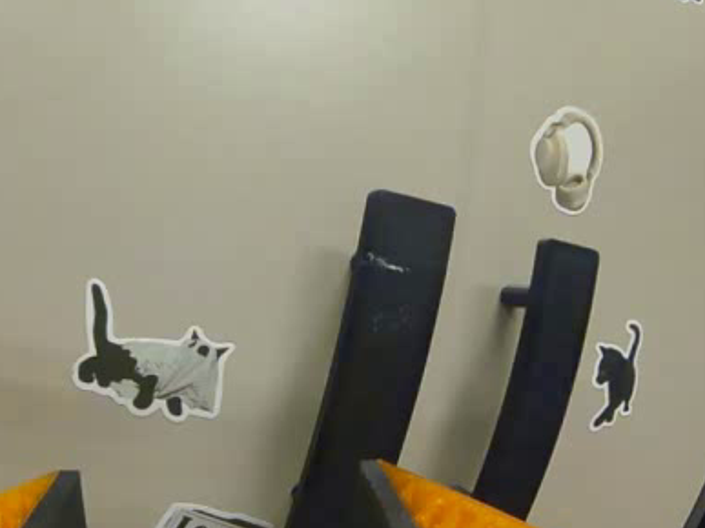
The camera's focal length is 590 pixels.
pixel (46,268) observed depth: 17 centimeters
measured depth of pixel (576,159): 26 centimeters
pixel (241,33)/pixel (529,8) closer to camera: Pixel (241,33)
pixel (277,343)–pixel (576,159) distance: 17 centimeters
